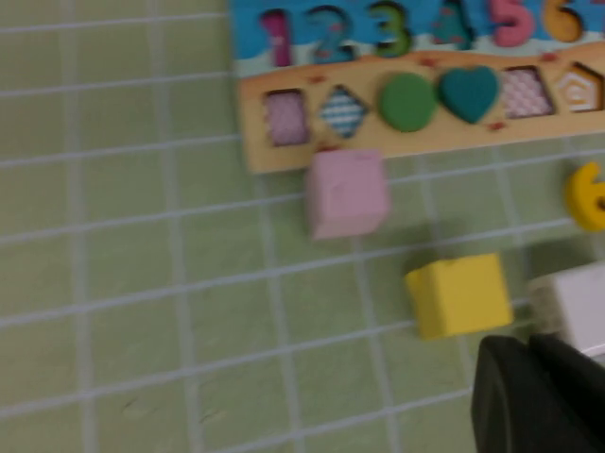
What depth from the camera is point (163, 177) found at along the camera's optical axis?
336 mm

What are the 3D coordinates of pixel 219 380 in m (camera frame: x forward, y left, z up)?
(0.302, 0.045, -0.078)

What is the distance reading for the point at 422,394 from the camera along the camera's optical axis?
1.039ft

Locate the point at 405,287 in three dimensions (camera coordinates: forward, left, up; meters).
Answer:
(0.335, -0.058, -0.033)

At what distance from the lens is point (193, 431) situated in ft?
0.96

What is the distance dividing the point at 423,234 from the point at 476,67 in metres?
0.12

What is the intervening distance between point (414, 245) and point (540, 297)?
0.08 m

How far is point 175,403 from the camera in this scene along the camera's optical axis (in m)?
0.29

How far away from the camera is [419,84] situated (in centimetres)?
36.8

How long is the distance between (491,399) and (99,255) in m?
0.26

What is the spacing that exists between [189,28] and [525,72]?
0.22 meters

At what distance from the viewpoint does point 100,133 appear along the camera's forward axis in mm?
340

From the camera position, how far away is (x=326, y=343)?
317 millimetres

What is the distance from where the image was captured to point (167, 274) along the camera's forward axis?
317 millimetres

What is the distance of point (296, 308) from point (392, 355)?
60 mm

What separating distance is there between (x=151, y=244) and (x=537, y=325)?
8.97 inches

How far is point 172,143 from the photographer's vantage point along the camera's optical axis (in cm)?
34.5

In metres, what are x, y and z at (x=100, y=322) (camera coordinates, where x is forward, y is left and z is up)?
(0.303, 0.107, -0.048)
